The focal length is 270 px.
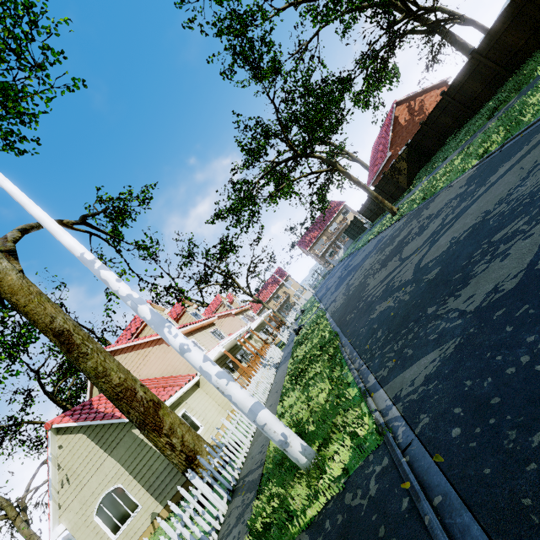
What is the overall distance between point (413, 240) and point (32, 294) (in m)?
12.6

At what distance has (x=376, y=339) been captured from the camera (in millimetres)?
5441

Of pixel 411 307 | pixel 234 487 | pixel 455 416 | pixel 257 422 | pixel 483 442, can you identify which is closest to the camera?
pixel 483 442

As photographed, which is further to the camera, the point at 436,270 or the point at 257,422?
the point at 436,270

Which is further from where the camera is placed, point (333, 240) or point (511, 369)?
point (333, 240)

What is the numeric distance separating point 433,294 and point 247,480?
17.7 feet

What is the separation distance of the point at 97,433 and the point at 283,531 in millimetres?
12443

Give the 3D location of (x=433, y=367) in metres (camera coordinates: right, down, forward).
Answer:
(1.93, 1.15, 3.19)

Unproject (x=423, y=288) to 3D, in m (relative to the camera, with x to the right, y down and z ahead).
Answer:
(2.94, 0.35, 5.19)

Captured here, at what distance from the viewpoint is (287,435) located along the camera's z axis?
12.9 feet

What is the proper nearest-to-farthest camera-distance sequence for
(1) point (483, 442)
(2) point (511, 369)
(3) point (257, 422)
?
(1) point (483, 442)
(2) point (511, 369)
(3) point (257, 422)

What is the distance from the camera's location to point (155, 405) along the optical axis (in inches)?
339

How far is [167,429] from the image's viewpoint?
8367 millimetres

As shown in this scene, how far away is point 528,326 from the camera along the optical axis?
2.40m

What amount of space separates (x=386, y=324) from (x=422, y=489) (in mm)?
3599

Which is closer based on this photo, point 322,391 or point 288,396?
point 322,391

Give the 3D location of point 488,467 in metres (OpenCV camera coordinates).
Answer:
(1.51, 1.37, 1.87)

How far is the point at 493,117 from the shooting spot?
11.2 m

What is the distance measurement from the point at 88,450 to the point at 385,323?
14.1m

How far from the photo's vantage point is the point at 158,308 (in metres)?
19.5

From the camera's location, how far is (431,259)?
5918 mm

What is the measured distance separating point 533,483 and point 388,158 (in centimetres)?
3608

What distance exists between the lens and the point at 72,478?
12031mm
